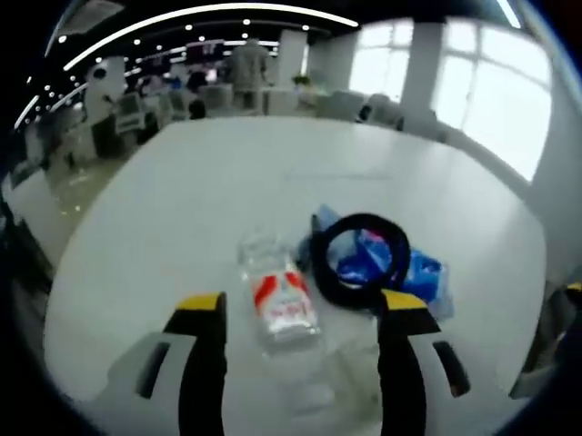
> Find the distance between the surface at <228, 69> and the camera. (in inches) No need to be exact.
75
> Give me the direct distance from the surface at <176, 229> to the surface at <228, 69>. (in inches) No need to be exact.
104
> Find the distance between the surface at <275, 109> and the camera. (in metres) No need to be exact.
2.72
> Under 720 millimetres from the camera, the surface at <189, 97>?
no
